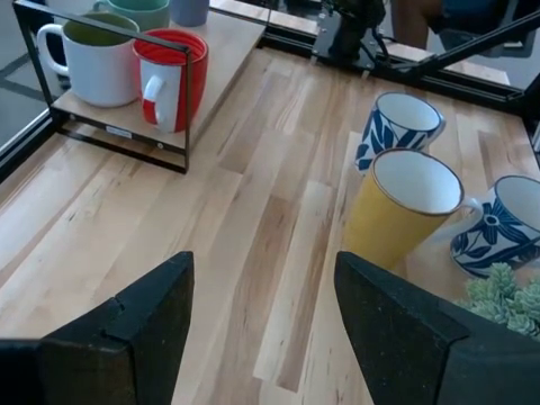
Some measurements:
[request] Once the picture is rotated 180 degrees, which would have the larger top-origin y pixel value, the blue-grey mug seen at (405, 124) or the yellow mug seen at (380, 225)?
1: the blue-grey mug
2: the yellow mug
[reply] 1
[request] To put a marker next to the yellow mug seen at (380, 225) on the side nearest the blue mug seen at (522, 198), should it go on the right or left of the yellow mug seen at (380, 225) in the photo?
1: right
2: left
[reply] 1
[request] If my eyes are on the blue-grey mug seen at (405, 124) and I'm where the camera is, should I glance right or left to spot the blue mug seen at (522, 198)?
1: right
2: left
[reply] 1
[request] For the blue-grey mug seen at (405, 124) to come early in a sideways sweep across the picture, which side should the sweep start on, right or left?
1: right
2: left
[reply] 1
